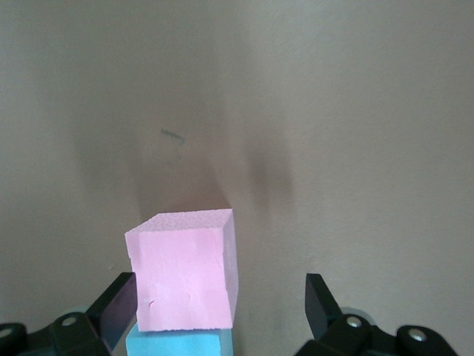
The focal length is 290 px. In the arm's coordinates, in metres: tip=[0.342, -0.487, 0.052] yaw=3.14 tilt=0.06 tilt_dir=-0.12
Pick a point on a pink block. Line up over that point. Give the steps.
Pink block: pixel (186, 271)
Spot straight below the gripper: (222, 286)
Offset right in the image ≈ -0.021 m
Offset up in the image ≈ 0.010 m
Image right, in the arm's axes = (cos(yaw), sin(yaw)) = (cos(3.14), sin(3.14)) = (-1.000, 0.002)
Image up, in the arm's axes = (-sin(yaw), cos(yaw)) = (-0.002, -1.000)
Move = offset right × image right + offset up × image up = -0.021 × (-1.000, 0.002) + 0.010 × (-0.002, -1.000) = (0.021, -0.010) m
New position = tip + move = (0.342, -0.487) + (0.021, -0.010) = (0.363, -0.497) m
Length of the move = √(0.021² + (-0.010)²) = 0.023 m
Lined up to begin with (within 0.02 m)? 0.023 ≥ 0.02, so no
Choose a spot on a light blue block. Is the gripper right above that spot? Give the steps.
Light blue block: pixel (174, 345)
Spot straight below the gripper: (222, 286)
Offset right in the image ≈ -0.031 m
Offset up in the image ≈ -0.039 m
Image right, in the arm's axes = (cos(yaw), sin(yaw)) = (cos(3.14), sin(3.14)) = (-1.000, 0.002)
Image up, in the arm's axes = (-sin(yaw), cos(yaw)) = (-0.002, -1.000)
Move = offset right × image right + offset up × image up = -0.031 × (-1.000, 0.002) + (-0.039) × (-0.002, -1.000) = (0.031, 0.039) m
New position = tip + move = (0.342, -0.487) + (0.031, 0.039) = (0.373, -0.448) m
Length of the move = √(0.031² + 0.039²) = 0.050 m
Lined up (within 0.02 m)? 0.050 ≥ 0.02, so no
